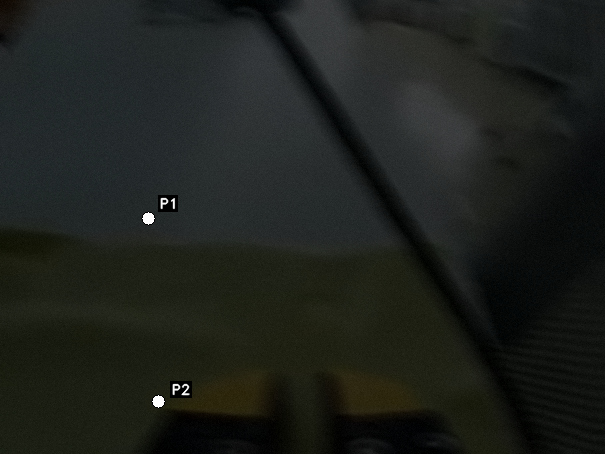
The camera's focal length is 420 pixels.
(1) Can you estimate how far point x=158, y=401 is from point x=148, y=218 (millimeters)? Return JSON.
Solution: {"value_mm": 95}
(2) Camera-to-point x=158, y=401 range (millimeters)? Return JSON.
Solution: {"value_mm": 116}
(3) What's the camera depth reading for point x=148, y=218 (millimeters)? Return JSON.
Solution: {"value_mm": 187}
